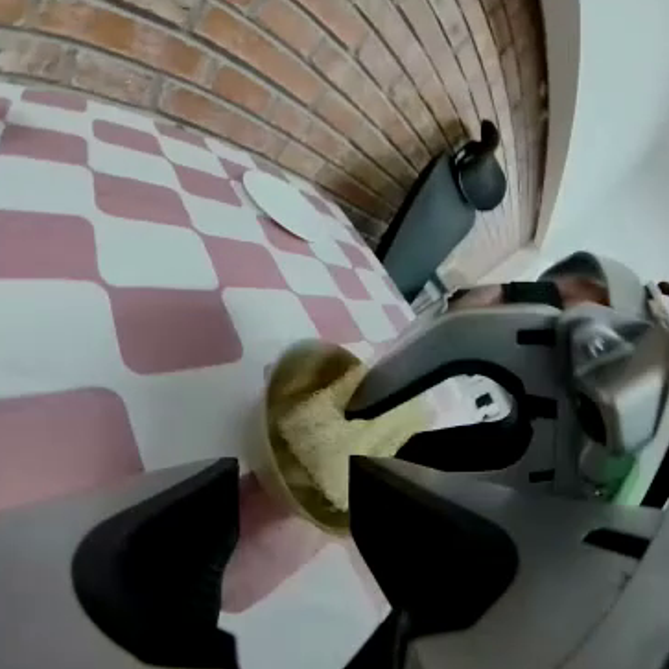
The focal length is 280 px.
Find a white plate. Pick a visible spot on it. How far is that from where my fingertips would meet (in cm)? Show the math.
Where the fingertips would meet: at (320, 455), depth ≈ 11.0 cm
White plate: at (292, 201), depth ≈ 44.9 cm
Ahead = object depth − fingertip depth = 44.9 − 11.0 = 33.9 cm
Right of the fingertips ≈ -2.3 cm
Down from the fingertips ≈ -26.5 cm
Total distance = √(ahead² + right² + down²) = √(33.9² + (-2.3)² + (-26.5)²) = 43.1 cm
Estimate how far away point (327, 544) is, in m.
0.16
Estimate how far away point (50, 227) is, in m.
0.15
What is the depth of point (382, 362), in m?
0.14
